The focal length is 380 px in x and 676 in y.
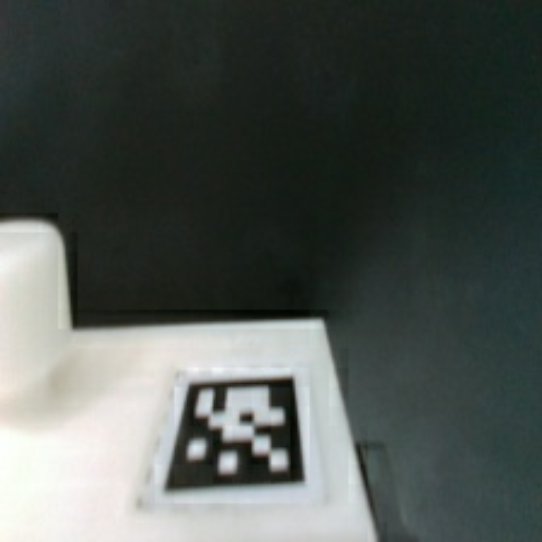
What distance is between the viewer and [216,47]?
0.298ft

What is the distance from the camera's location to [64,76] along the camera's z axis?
0.291 ft

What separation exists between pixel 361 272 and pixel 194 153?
0.155ft

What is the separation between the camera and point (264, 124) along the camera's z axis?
3.72 inches

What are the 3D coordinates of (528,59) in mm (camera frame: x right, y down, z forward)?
(65, -30, 98)

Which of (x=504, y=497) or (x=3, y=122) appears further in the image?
(x=504, y=497)

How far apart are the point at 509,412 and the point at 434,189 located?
1.86 inches

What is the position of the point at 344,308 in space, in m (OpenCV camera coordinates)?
(0.019, 0.006, 0.104)

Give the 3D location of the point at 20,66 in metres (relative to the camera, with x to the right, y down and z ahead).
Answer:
(-0.058, -0.026, 0.088)

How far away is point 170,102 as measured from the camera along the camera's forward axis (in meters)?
0.09

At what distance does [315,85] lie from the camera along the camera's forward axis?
0.09 meters

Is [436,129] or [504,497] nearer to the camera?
[436,129]

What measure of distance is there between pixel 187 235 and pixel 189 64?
2.4cm

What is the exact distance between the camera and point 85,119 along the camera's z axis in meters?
0.09

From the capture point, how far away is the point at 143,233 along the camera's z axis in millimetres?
96

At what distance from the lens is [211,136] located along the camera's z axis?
0.308 feet

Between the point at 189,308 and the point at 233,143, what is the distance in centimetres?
2.7

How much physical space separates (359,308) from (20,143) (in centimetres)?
8.7

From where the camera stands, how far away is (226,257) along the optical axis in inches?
3.90
